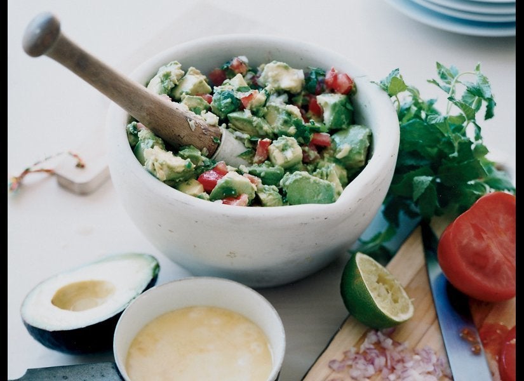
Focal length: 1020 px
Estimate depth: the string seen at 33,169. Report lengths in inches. The z-distance from the camera to the string seen at 33,169 is 32.0 in.
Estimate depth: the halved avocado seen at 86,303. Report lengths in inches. The z-distance from the camera to the halved avocado seen at 86,303 is 27.6 in.
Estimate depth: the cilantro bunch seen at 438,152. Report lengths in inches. The z-distance from the camera to the cilantro bunch seen at 438,152 is 29.9 in.
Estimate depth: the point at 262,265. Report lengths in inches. The z-distance from the camera to the point at 262,265 is 27.1 in.
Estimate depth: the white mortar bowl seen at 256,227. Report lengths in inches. The z-distance from the camera to the white mortar bowl seen at 256,227 is 25.6 in.
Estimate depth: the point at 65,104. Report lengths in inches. The z-distance from the camera to the point at 65,104 is 35.3 in.
